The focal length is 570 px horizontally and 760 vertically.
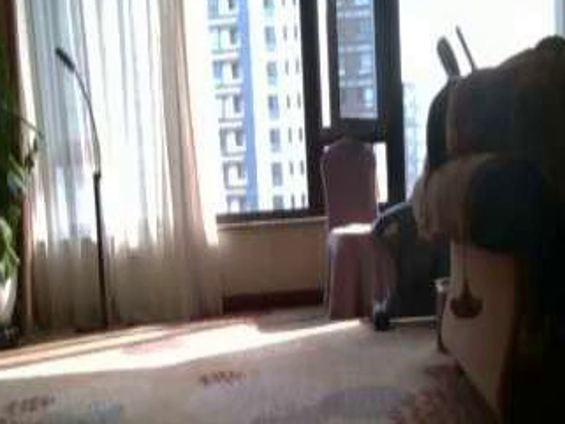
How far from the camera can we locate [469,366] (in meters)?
1.949

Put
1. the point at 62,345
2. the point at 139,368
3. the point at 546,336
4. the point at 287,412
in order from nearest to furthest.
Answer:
the point at 546,336 → the point at 287,412 → the point at 139,368 → the point at 62,345

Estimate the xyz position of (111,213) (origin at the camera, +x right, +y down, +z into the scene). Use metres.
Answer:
(-1.166, 0.023, 4.148)

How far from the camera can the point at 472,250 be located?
1.761m

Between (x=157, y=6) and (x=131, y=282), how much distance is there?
1.423 metres

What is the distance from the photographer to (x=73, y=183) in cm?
420.0

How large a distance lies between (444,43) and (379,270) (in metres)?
1.079

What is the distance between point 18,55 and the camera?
13.703ft

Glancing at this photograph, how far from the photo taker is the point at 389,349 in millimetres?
2752

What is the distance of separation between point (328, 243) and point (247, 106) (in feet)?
3.454

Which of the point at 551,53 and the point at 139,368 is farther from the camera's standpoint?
the point at 139,368

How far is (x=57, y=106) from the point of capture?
4.208 meters

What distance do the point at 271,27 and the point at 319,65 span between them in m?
0.399

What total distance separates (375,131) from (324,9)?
738mm

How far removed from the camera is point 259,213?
4.259 m

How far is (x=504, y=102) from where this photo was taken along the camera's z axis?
2.068 m

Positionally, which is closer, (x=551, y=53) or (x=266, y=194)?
(x=551, y=53)

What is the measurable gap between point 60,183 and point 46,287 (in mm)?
553

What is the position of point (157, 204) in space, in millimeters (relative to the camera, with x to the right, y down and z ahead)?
(-847, -24, 4104)

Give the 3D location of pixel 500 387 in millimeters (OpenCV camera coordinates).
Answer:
(638, 384, 1583)

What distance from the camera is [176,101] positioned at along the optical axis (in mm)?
4104

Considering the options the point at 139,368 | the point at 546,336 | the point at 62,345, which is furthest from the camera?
the point at 62,345

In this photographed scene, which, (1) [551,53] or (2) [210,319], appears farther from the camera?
(2) [210,319]
